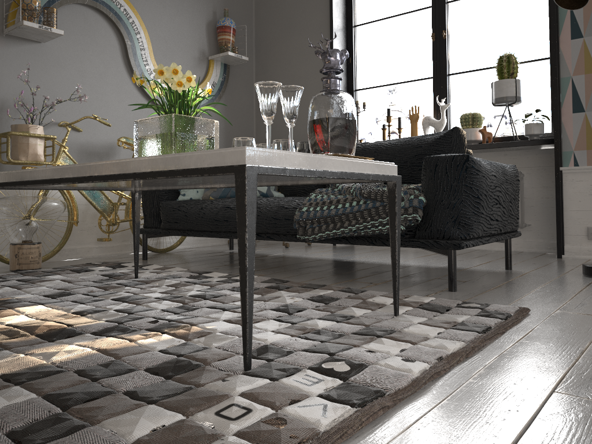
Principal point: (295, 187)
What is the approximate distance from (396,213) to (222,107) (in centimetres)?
340

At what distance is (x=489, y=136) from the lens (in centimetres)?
376

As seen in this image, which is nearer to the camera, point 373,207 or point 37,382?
point 37,382

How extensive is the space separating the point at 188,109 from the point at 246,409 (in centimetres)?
121

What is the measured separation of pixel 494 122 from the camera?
111ft

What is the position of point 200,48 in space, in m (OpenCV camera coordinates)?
(-0.85, -1.24, 4.59)

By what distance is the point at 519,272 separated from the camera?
8.84 ft

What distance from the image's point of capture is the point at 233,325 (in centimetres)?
152

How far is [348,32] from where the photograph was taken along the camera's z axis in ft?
15.4

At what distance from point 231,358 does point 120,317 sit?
0.61 meters

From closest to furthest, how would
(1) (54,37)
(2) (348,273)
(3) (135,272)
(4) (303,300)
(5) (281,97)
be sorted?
(5) (281,97)
(4) (303,300)
(3) (135,272)
(2) (348,273)
(1) (54,37)

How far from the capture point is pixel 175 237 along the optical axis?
4.31 meters

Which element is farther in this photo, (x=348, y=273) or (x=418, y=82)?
(x=418, y=82)

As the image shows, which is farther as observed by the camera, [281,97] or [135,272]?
[135,272]

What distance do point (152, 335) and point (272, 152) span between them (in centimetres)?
63

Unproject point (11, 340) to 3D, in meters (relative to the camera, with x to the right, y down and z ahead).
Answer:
(-0.76, 0.41, 1.37)

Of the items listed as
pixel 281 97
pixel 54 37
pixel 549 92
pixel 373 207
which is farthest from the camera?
pixel 549 92

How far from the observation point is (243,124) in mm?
4998

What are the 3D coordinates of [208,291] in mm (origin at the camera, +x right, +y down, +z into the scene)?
(-377, 454, 2218)

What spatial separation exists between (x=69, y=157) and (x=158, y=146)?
1.96 m

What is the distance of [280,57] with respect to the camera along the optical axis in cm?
493

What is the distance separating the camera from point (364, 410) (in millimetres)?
895

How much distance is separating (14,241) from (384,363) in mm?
2506
